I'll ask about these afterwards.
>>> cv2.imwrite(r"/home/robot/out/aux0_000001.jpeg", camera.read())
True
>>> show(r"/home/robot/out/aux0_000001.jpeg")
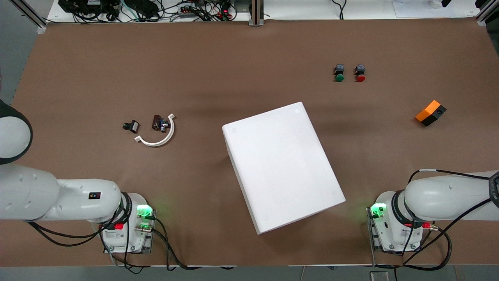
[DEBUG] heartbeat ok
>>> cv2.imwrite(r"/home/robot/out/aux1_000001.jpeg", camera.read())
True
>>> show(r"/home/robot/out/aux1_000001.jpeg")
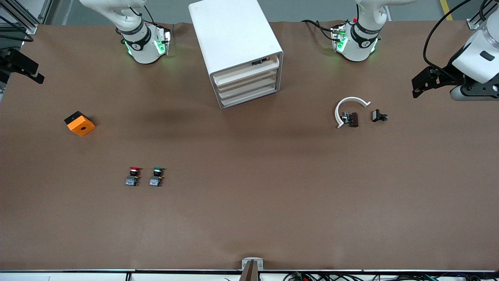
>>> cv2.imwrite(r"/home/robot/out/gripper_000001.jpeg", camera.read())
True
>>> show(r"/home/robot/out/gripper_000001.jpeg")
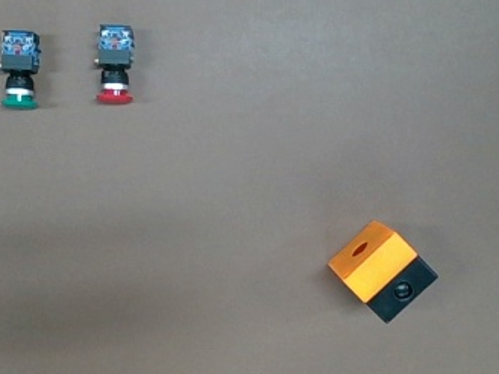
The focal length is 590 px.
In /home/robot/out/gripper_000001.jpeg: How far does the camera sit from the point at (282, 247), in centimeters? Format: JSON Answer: {"answer_cm": 66.9}
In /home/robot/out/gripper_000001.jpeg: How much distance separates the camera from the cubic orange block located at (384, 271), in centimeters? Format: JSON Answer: {"answer_cm": 60.3}
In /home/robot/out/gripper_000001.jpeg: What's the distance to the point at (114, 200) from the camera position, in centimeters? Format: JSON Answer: {"answer_cm": 64.4}
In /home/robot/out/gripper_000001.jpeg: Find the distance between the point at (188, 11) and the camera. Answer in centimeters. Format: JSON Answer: {"answer_cm": 62.9}
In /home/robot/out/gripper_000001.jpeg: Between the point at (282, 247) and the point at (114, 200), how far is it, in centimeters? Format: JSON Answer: {"answer_cm": 19.6}
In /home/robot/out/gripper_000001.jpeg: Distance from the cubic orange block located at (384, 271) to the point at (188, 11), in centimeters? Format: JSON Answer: {"answer_cm": 33.9}
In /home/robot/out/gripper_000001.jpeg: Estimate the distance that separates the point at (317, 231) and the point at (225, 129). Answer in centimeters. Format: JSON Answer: {"answer_cm": 15.4}
